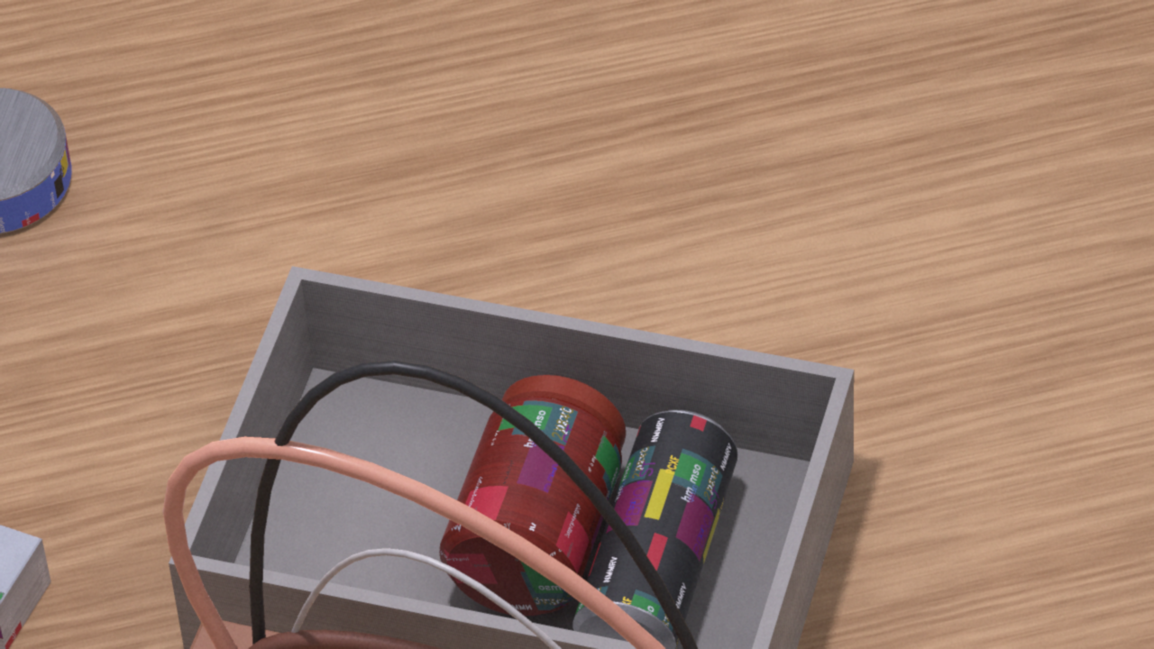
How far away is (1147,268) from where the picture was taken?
98.15 inches

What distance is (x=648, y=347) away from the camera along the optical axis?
237.8 centimetres

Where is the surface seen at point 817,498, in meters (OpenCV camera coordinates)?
(0.120, 0.087, 2.316)

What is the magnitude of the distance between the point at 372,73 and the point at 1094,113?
1.324 feet

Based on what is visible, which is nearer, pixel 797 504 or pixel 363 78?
pixel 797 504

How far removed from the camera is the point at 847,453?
7.844ft

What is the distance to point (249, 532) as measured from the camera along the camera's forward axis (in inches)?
94.43

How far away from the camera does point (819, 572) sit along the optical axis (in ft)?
7.775

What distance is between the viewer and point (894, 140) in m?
2.561

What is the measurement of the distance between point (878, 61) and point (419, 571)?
43.2 cm

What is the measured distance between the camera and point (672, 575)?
2.311 m

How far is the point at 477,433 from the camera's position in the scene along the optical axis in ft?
7.988

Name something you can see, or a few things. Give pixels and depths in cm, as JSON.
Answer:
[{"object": "jar", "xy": [536, 491], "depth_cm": 231.5}]

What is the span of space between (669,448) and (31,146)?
0.421 meters

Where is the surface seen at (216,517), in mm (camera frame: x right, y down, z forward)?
(-181, 97, 2339)

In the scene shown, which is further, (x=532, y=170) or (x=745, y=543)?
(x=532, y=170)

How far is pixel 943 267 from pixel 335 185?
0.338 meters

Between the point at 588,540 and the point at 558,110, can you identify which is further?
the point at 558,110
